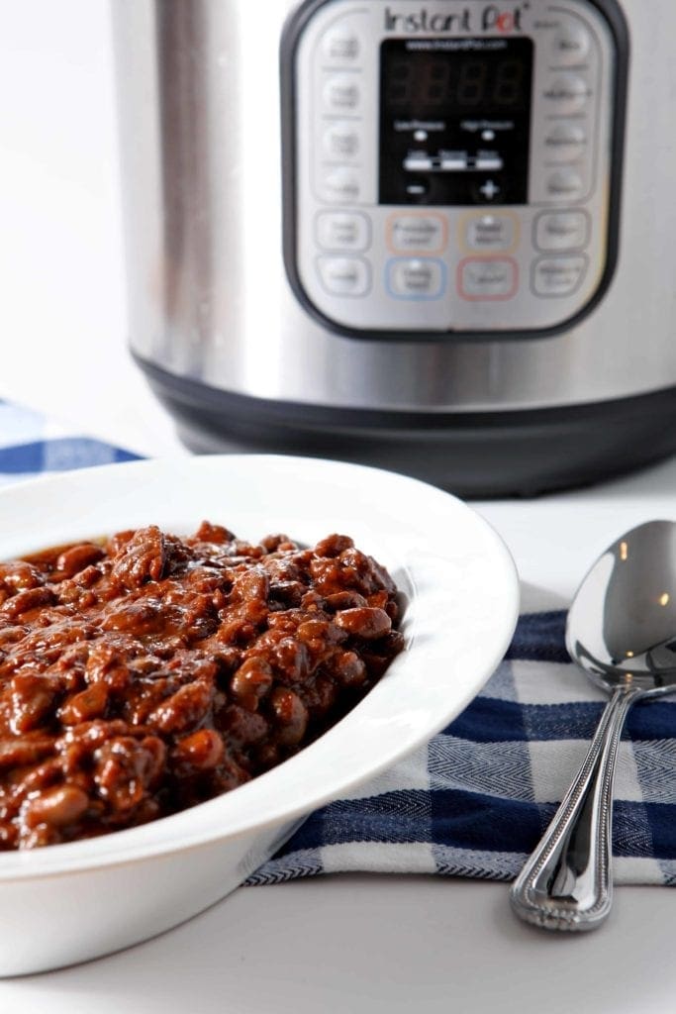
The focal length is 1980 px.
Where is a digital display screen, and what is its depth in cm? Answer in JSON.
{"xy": [455, 121], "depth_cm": 69.4}
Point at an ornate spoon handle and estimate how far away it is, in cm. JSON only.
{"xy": [577, 839], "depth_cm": 54.5}
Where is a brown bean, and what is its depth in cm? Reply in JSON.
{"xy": [55, 806], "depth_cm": 49.3}
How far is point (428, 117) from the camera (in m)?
0.694
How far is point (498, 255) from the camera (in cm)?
71.0
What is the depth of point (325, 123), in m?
0.701
